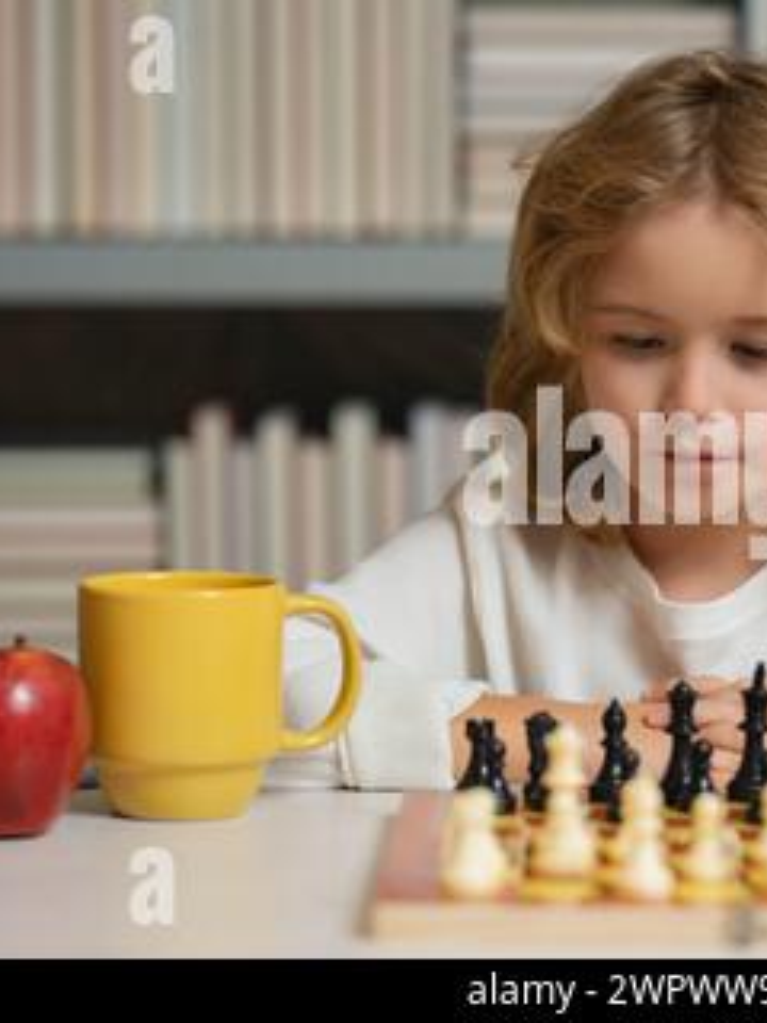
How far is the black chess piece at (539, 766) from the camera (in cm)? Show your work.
Edge pixels: (542, 711), (538, 812)
Actual size ≈ 4.0 cm
Apparent size = √((542 − 538)² + (812 − 711)²) = 101 px
Focal length ≈ 4050 px
Distance from the camera = focal length × actual size ÷ apparent size = 4050 × 4.0 ÷ 101 = 160.4 cm
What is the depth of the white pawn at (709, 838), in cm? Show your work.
Edge pixels: (711, 792), (710, 897)
Actual size ≈ 3.8 cm
Apparent size = √((711 − 710)² + (897 − 792)²) = 105 px
Distance from the camera = focal length × actual size ÷ apparent size = 4050 × 3.8 ÷ 105 = 146.6 cm
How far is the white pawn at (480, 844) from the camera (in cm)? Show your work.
Edge pixels: (476, 788), (475, 900)
Actual size ≈ 4.0 cm
Apparent size = √((476 − 475)² + (900 − 788)²) = 112 px
Distance from the camera = focal length × actual size ÷ apparent size = 4050 × 4.0 ÷ 112 = 144.6 cm
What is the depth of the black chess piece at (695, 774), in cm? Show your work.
Edge pixels: (700, 738), (688, 811)
Actual size ≈ 2.9 cm
Apparent size = √((700 − 688)² + (811 − 738)²) = 74 px
Distance from the camera = focal length × actual size ÷ apparent size = 4050 × 2.9 ÷ 74 = 158.7 cm
